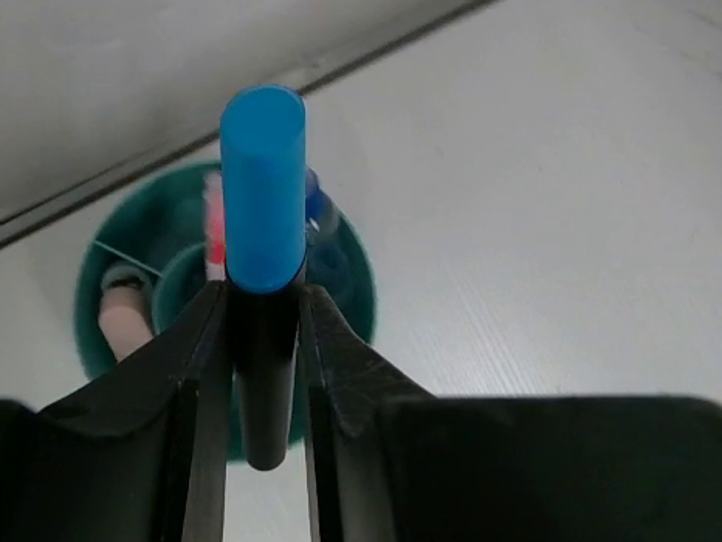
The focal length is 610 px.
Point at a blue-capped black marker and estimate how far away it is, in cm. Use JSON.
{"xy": [262, 126], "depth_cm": 10.3}
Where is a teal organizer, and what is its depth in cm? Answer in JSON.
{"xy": [152, 231], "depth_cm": 32.1}
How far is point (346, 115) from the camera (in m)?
0.41
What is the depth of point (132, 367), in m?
0.09
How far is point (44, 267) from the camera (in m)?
0.39
